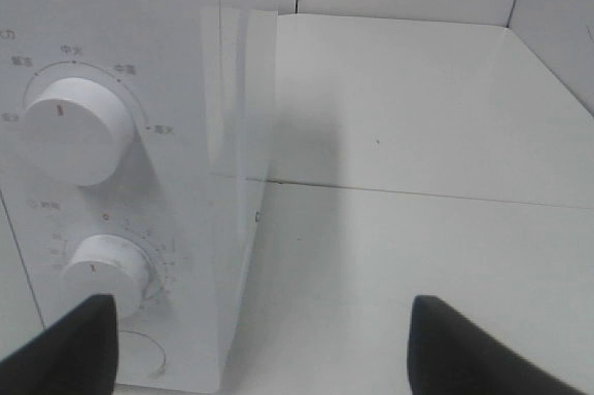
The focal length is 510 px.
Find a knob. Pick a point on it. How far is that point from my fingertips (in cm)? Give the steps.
Where the fingertips would meet: at (266, 330), depth ≈ 12.0 cm
Knob: at (77, 129), depth ≈ 18.3 cm
Ahead = object depth - fingertip depth = 18.3 - 12.0 = 6.3 cm
Right of the fingertips ≈ -6.7 cm
Down from the fingertips ≈ -5.5 cm
Distance = √(ahead² + right² + down²) = √(6.3² + (-6.7)² + (-5.5)²) = 10.7 cm
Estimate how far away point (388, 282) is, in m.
0.398
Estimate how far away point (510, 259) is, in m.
0.425
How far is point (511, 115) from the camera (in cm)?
65.3
